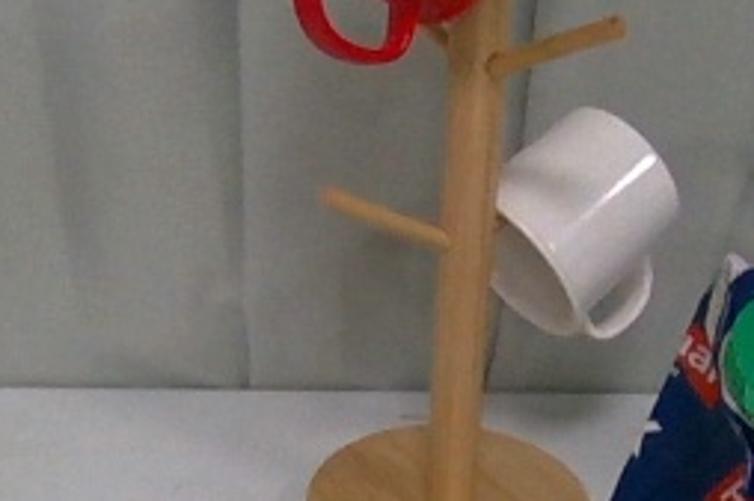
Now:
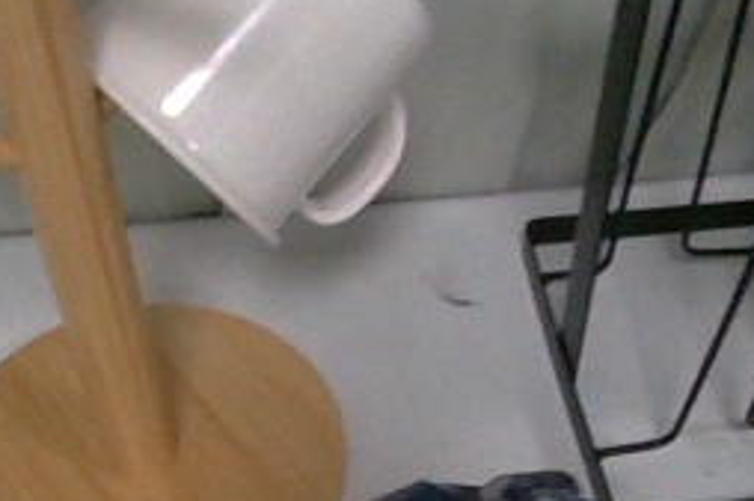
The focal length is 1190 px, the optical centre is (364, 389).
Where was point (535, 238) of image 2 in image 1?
hidden
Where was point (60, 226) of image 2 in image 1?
[461, 289]
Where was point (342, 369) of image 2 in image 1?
[582, 476]
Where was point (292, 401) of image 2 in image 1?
[552, 481]
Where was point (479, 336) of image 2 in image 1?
hidden
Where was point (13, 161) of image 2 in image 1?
[445, 244]
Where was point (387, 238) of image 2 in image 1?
[607, 409]
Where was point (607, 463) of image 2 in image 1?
out of view
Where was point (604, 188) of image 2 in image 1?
out of view
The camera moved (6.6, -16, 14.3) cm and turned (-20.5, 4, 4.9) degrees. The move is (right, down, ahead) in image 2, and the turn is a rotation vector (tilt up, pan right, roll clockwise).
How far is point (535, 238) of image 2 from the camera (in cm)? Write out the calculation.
Same point in image 1: hidden, so can't triangulate
Depth ~ 43.4 cm
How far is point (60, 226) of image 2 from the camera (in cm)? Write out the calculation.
Same point in image 1: (461, 289)
Lens distortion: small
Corrected for the turn = (461, 289) rotated by (20.5, -4, -4.9) degrees = (353, -178)
Disparity in y = -178 - 226 = -404 px
Pixels from centre = -178 - 389 = -567 px
Depth = (focal length * move down - pixels from centre * move ahead) / disparity = (1190 * (-16) - (-567) * 14.3) / (-404) = (-19040 - (-8108.1)) / (-404) = -10931.9 / (-404) = 27.1 cm
